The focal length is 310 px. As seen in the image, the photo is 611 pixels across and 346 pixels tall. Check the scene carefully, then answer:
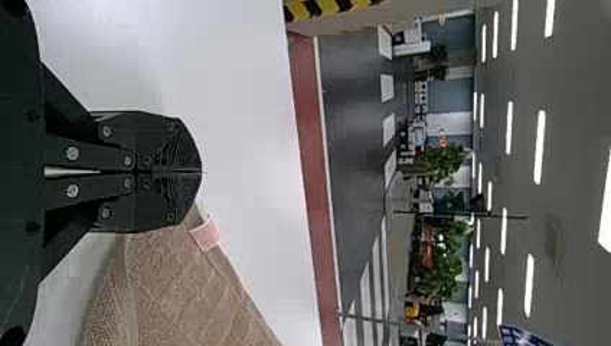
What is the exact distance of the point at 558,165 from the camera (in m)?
4.49

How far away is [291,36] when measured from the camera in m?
2.37

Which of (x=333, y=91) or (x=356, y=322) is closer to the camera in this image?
(x=333, y=91)

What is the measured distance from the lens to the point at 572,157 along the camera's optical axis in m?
4.04

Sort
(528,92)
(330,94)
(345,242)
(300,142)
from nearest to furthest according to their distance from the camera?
(300,142) → (330,94) → (345,242) → (528,92)

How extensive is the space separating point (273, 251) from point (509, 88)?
8.57 metres

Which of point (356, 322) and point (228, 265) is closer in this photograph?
point (228, 265)

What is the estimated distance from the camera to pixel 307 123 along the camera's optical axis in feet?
8.71

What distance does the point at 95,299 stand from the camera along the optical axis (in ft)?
0.61

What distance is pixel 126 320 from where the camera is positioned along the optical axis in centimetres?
20.0

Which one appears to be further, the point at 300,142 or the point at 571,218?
the point at 571,218

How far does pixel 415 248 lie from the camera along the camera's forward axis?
9.80m

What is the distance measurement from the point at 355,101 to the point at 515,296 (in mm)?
5558

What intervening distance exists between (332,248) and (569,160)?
346.7 cm

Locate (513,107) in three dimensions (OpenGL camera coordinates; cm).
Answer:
(459.4, 142.0, -683.2)

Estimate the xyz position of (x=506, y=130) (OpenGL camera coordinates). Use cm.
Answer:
(474.5, 97.4, -731.6)

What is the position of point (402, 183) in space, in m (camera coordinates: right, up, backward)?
(2.649, -0.332, -8.517)

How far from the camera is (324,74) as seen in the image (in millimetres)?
3088

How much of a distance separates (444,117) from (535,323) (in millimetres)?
9435

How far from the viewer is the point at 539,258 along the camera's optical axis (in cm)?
516.6

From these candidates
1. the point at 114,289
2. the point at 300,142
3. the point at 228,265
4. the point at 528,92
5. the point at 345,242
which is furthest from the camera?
the point at 528,92

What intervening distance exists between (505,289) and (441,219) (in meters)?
3.45

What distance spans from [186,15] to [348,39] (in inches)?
156.46
